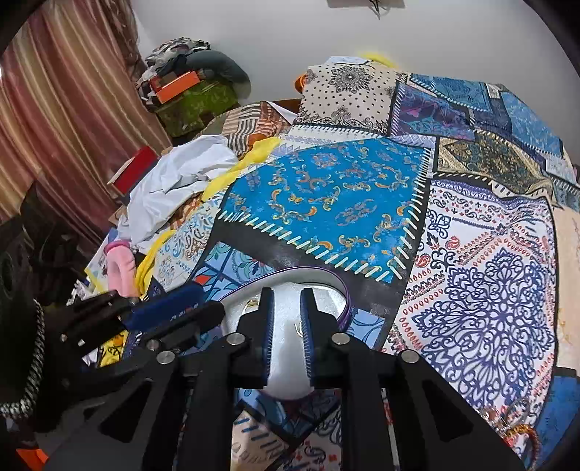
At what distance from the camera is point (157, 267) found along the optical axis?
1.045 ft

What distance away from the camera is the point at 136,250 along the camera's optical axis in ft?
1.778

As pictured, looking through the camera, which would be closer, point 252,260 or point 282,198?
point 252,260

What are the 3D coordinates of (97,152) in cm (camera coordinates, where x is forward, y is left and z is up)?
(108.3, 135.7, 60.2)

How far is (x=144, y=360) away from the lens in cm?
7.7

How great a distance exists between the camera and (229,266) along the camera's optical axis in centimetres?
22.2

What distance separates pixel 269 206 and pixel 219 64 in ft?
4.798

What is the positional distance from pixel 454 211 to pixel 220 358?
0.788 ft

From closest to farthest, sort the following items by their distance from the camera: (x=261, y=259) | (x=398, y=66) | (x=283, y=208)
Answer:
(x=261, y=259) < (x=283, y=208) < (x=398, y=66)

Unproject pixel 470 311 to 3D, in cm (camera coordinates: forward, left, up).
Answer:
(11.5, -12.8, -5.2)

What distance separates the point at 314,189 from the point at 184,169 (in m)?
0.601

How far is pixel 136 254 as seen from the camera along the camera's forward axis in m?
0.532

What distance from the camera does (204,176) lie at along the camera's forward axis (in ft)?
2.085

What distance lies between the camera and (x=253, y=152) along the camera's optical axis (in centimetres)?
49.6

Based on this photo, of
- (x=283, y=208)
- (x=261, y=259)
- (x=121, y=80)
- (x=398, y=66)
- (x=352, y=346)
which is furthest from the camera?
(x=121, y=80)

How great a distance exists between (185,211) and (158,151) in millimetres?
1271

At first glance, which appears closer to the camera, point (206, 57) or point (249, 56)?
point (206, 57)

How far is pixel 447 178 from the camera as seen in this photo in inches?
8.48

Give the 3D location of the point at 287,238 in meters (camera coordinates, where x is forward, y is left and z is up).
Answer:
(0.220, 0.002, -0.003)

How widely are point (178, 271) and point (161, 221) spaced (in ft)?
1.193

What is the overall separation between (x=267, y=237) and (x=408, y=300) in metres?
0.145

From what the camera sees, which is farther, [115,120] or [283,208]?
[115,120]

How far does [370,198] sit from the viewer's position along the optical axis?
0.741 ft
